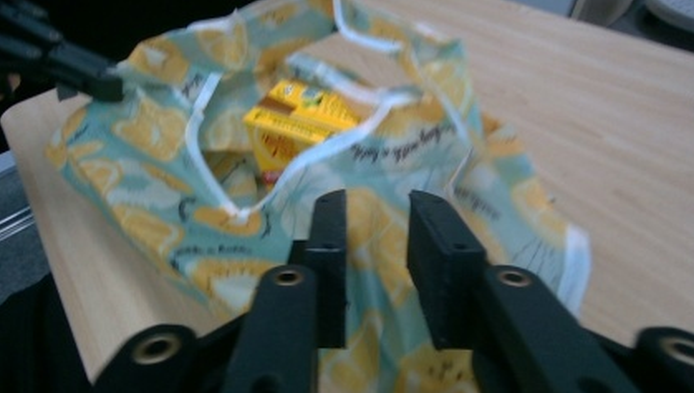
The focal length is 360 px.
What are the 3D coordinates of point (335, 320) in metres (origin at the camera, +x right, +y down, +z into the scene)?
(-0.003, 0.027, 0.079)

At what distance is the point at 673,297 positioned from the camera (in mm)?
219

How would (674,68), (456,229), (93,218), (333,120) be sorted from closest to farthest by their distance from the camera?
1. (456,229)
2. (333,120)
3. (93,218)
4. (674,68)

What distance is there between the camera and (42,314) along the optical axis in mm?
330

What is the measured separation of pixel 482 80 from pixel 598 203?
0.569ft

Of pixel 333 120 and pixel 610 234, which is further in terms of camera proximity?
pixel 610 234

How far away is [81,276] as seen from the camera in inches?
10.42

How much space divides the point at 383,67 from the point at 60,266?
356 millimetres

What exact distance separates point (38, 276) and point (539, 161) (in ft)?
4.287

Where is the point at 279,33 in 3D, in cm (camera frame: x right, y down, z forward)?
(-4.6, -10.9, 24.0)

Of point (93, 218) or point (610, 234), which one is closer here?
point (610, 234)

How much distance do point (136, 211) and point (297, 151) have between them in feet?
0.311

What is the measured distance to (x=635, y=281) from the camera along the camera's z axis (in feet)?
0.746

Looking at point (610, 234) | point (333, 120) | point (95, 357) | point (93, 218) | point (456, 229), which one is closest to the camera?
point (456, 229)

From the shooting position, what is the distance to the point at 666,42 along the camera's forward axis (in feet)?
4.524

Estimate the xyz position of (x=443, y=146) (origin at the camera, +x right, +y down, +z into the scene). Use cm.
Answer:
(4.5, -2.3, 16.9)

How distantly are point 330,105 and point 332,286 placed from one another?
0.134 metres

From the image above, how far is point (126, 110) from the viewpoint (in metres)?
0.237

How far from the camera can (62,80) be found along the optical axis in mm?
226

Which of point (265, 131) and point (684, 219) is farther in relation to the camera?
point (684, 219)

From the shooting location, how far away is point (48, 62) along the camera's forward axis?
0.220 m

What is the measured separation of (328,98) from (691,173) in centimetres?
29.2

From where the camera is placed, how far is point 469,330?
0.259ft
